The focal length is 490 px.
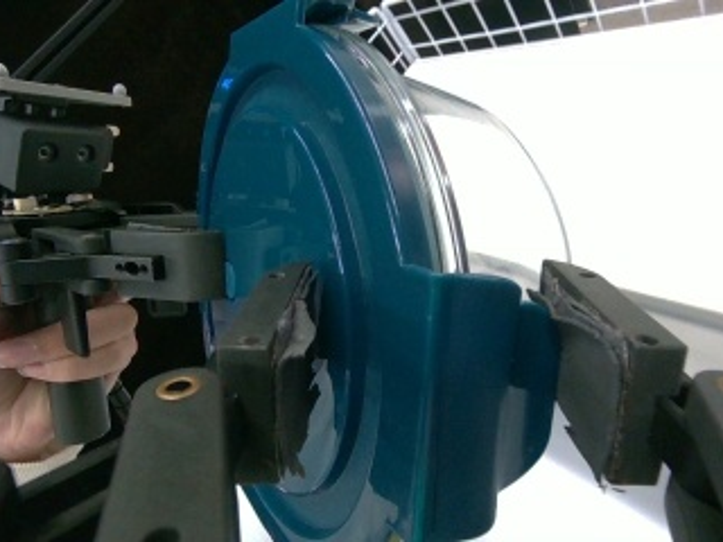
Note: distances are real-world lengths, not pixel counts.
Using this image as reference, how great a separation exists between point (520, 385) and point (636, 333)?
0.89 inches

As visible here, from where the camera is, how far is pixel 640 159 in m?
0.434

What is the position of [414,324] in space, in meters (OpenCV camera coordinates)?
(0.008, 0.008, 0.074)

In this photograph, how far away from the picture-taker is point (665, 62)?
0.482 m

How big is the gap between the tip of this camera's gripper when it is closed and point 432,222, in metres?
0.035

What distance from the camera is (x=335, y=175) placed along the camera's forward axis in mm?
96

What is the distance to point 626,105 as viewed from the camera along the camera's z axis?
18.88 inches

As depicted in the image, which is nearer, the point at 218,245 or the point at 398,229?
the point at 398,229

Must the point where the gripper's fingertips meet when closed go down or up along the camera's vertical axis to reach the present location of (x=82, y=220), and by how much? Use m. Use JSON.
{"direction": "up", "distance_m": 0.029}

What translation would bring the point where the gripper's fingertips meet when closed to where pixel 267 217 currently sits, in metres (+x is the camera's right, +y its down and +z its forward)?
(-0.041, -0.021, 0.029)

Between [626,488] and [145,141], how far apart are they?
1.113 meters

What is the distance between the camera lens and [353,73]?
0.090 metres

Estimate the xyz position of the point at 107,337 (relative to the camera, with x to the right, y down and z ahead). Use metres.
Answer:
(-0.115, 0.030, 0.228)

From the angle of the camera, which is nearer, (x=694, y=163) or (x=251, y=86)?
(x=251, y=86)

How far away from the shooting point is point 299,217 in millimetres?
113

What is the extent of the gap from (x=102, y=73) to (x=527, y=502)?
1068mm

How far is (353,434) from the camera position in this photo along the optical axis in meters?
0.092

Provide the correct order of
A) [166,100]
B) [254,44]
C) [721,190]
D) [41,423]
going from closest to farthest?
[254,44], [41,423], [721,190], [166,100]

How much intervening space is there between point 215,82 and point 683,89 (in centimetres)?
99.8

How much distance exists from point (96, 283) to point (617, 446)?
6.84 inches

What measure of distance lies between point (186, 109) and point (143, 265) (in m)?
1.084

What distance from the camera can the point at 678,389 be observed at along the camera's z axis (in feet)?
0.215

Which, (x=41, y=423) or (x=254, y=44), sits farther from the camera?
(x=41, y=423)

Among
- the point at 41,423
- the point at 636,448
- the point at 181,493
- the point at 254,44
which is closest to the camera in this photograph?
the point at 181,493

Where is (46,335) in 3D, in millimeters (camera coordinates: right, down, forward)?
(-133, 27, 213)

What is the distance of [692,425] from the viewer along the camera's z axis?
0.060m

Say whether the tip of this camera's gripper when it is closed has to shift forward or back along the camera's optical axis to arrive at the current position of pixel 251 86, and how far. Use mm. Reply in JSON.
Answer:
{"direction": "forward", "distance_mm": 32}
